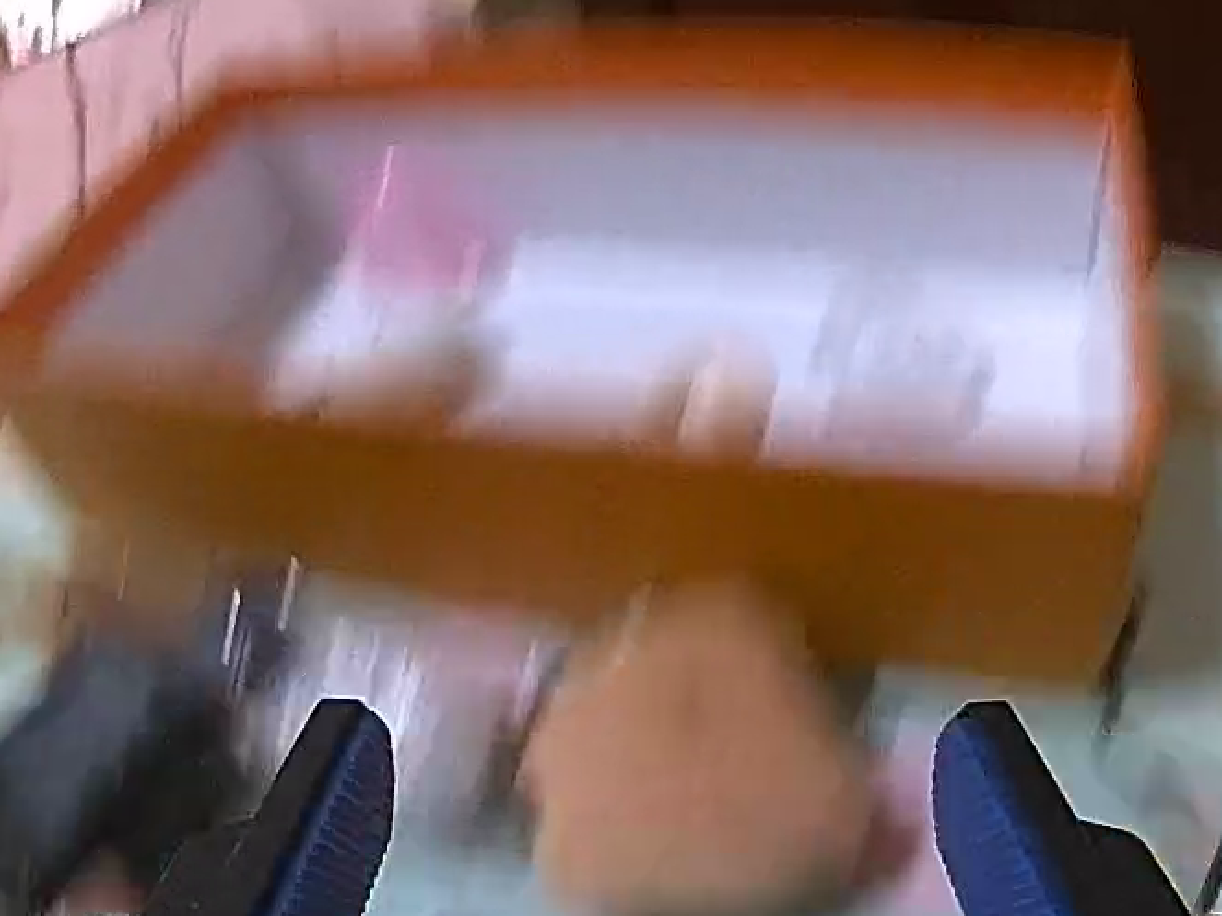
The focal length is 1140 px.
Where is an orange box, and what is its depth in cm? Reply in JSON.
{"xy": [911, 220], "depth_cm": 26.6}
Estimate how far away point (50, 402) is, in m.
0.218
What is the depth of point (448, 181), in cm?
30.3
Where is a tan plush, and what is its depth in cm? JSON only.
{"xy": [695, 778], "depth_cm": 16.1}
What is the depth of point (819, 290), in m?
0.280
